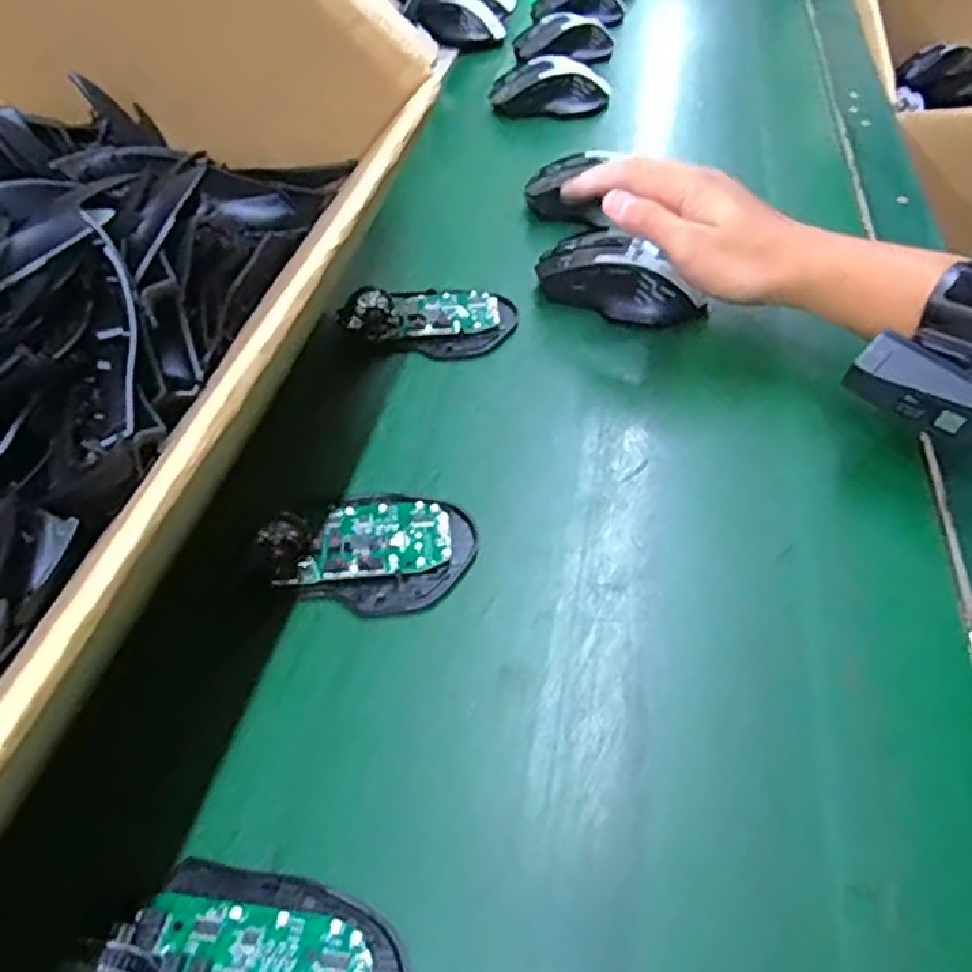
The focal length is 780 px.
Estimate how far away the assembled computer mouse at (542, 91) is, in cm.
76.4
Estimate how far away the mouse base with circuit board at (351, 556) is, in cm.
38.8
